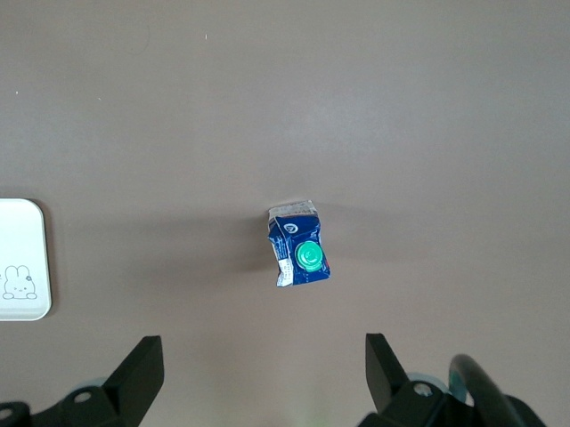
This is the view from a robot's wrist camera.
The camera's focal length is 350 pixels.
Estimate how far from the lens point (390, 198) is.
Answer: 60.2 cm
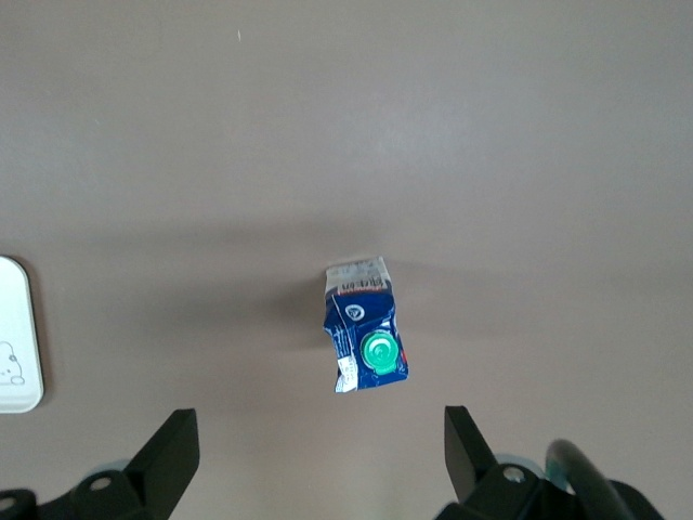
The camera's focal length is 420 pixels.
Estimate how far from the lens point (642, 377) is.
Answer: 58.5 cm
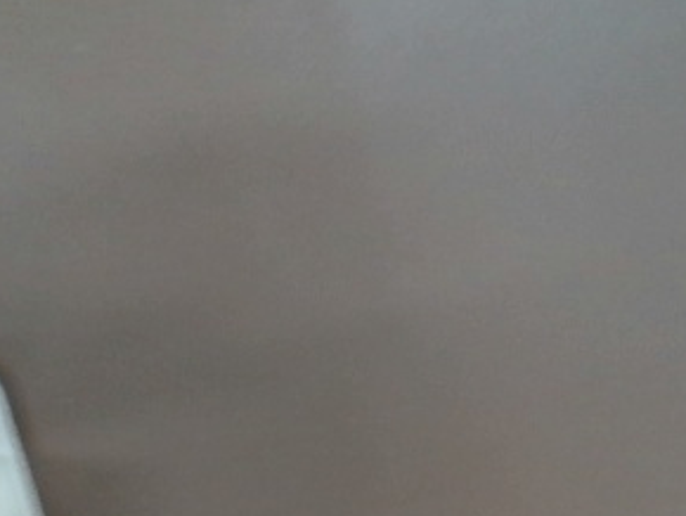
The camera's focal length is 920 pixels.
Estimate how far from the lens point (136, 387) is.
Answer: 59.2 cm
